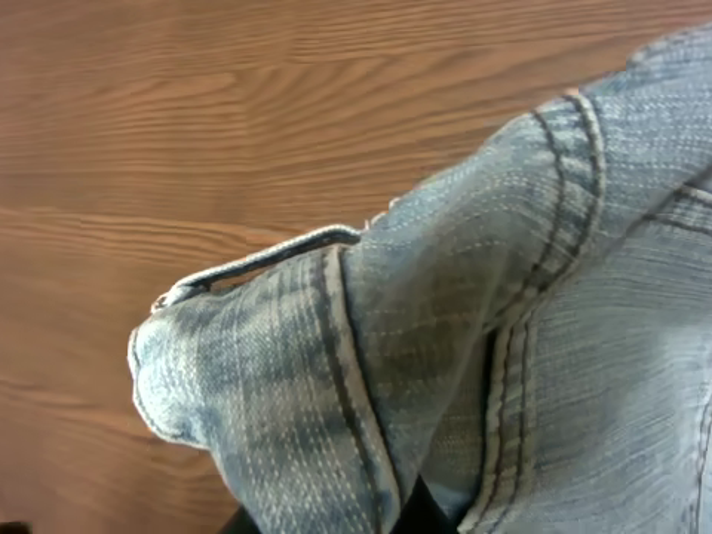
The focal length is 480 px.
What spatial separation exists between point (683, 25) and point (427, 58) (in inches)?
5.43

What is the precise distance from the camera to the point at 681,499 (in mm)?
217

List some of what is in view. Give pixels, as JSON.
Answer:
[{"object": "shorts", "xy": [518, 310]}]

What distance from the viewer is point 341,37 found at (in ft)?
1.12

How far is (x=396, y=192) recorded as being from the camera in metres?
0.31

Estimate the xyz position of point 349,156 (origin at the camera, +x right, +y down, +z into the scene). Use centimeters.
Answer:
(-0.5, -7.5, 32.8)

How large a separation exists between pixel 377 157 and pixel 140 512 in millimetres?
321

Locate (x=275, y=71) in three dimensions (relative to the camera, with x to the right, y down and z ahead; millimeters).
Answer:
(-62, -149, 363)

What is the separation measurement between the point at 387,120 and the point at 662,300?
0.19 m

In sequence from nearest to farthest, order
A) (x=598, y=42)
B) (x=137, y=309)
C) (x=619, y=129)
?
(x=619, y=129) < (x=598, y=42) < (x=137, y=309)

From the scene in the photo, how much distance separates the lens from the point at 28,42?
20.04 inches

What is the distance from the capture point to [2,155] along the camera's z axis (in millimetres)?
503

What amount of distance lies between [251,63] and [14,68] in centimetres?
33.6

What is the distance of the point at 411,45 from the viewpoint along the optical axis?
320mm

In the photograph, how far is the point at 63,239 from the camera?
44.1 centimetres

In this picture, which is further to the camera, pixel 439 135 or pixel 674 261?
pixel 439 135

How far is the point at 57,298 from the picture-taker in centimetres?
43.4

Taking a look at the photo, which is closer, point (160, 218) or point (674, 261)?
point (674, 261)
